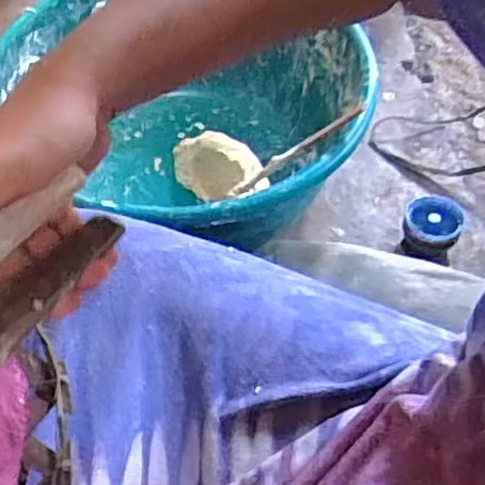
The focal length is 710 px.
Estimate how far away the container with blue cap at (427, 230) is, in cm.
81.4
